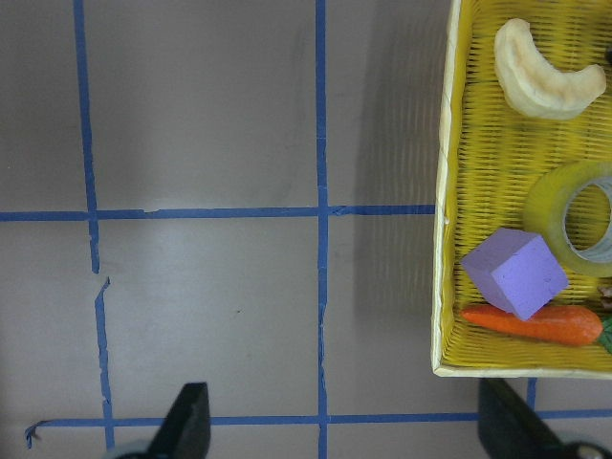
fingertip distance (the tape near (551, 196)):
36 centimetres
